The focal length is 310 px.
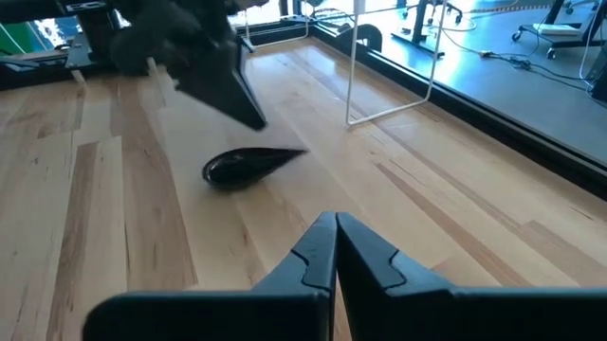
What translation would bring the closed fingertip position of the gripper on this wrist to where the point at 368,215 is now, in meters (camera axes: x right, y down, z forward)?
(0.037, 0.018, 0.143)

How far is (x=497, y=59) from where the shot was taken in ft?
9.052

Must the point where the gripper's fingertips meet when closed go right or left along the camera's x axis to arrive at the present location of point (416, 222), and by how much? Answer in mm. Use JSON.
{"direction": "right", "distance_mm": 74}

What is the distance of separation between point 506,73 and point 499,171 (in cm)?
276.2

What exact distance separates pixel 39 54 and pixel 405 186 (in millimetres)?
625

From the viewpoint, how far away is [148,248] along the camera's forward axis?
0.231 m

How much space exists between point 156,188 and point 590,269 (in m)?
0.343

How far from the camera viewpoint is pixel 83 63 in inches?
18.55

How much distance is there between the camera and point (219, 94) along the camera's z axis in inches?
10.43

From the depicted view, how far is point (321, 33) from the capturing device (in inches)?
23.57

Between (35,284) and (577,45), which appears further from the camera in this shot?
(577,45)

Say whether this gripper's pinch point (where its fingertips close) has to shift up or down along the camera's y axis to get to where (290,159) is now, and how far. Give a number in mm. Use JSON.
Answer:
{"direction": "up", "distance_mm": 30}

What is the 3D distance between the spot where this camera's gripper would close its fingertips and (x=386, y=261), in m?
0.040

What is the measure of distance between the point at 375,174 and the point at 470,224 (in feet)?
0.297

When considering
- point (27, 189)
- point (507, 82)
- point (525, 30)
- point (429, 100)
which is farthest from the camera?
point (525, 30)

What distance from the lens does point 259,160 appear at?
0.278 m

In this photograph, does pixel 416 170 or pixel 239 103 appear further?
pixel 416 170

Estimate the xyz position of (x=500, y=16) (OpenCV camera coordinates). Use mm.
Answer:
(2281, -1856, 3675)

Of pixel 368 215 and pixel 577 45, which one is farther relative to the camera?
pixel 577 45

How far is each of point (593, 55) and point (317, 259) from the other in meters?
3.696

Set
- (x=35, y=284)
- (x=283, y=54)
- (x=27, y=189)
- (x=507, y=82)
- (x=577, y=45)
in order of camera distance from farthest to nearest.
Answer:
(x=577, y=45)
(x=507, y=82)
(x=283, y=54)
(x=27, y=189)
(x=35, y=284)

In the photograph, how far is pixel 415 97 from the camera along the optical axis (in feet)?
1.355

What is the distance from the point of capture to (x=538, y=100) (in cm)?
213.8

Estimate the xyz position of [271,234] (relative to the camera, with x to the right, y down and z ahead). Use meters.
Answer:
(-0.029, 0.049, 0.239)

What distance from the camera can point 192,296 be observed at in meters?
0.035

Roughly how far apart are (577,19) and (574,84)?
1.377 m

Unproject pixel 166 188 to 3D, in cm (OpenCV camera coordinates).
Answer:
(-13.1, 1.6, 28.1)
